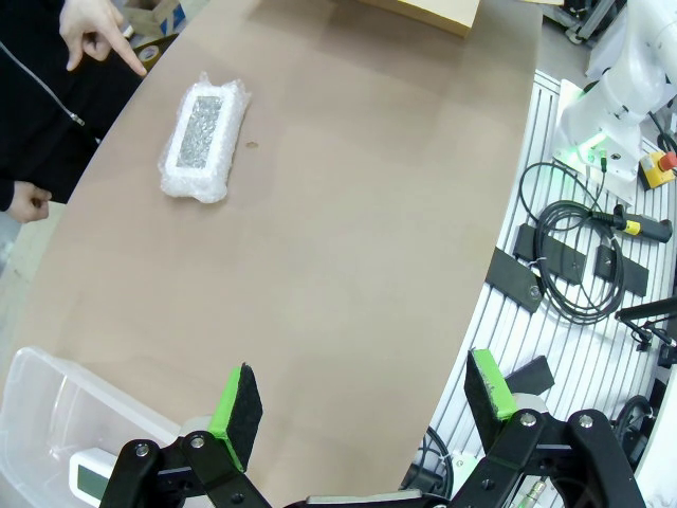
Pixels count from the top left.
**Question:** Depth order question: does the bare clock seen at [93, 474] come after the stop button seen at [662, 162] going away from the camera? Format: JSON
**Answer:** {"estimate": false}

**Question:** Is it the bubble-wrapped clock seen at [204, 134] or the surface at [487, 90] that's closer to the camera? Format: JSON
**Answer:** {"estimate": "bubble-wrapped clock seen at [204, 134]"}

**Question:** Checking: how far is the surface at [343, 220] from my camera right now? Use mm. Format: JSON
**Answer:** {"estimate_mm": 483}

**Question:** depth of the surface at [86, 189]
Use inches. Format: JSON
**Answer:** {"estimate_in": 19.0}

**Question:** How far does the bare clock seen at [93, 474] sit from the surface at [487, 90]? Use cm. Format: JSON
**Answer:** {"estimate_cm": 78.6}

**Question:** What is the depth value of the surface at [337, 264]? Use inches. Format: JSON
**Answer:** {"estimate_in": 18.5}

